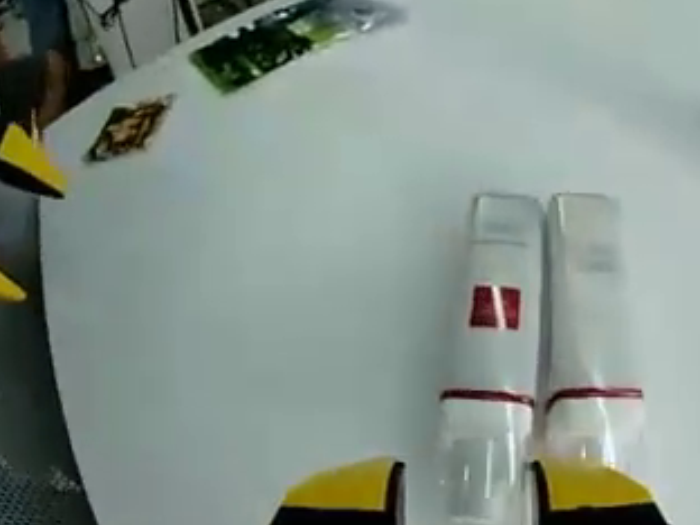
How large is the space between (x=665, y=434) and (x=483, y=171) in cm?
14.3

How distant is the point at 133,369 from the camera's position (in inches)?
7.53

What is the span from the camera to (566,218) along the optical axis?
15.3cm

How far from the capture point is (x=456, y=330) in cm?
14.3

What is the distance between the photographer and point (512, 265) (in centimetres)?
14.8

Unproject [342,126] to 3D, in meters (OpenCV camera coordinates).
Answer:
(-0.006, -0.075, 0.259)

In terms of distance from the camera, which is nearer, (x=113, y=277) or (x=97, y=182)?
(x=113, y=277)

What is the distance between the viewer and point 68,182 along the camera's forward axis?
0.980ft

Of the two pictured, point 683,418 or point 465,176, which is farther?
point 465,176

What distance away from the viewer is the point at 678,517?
0.108 m

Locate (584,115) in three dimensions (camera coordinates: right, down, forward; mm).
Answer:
(126, -82, 229)

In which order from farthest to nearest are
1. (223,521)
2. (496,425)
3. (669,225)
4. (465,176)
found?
(465,176) → (669,225) → (223,521) → (496,425)

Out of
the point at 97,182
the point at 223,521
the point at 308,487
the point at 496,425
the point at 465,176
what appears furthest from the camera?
the point at 97,182

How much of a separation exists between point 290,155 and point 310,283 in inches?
3.43

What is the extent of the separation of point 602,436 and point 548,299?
0.048 meters

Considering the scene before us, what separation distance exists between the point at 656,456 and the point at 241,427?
14.6 cm

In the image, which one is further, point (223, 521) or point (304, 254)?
point (304, 254)

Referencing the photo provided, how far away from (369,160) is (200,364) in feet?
0.418

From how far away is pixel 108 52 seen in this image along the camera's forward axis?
1522 mm

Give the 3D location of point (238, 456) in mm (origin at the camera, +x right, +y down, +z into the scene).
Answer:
(-43, 69, 159)

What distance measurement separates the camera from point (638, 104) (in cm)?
22.9

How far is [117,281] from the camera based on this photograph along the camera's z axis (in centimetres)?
22.5

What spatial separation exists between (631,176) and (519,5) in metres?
0.213
